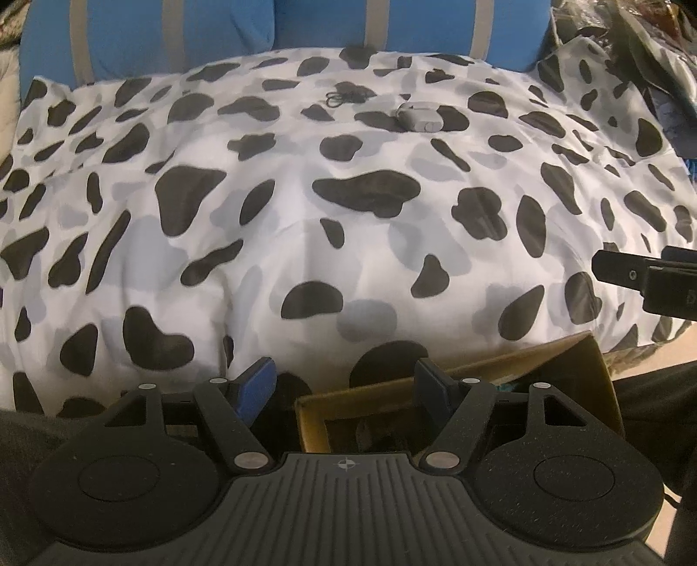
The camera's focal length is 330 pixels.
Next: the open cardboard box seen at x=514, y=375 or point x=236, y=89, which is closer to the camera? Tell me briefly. The open cardboard box seen at x=514, y=375.
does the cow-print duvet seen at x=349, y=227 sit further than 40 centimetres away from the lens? no
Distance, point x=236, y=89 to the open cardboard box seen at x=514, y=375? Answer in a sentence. I'd say 51 centimetres.
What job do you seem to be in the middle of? Unclear, perhaps tidying a bed
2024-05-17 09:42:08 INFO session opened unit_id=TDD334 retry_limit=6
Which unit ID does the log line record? The unit ID in the log line is TDD334.
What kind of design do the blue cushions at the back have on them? Grey vertical stripes
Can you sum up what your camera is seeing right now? I see a spotted white cover spread out in front of blue cushions, with a small grey object on top, an open cardboard box nearby and black gripper parts at the bottom.
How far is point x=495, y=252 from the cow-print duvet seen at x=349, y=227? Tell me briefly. Somewhere around 14 centimetres.
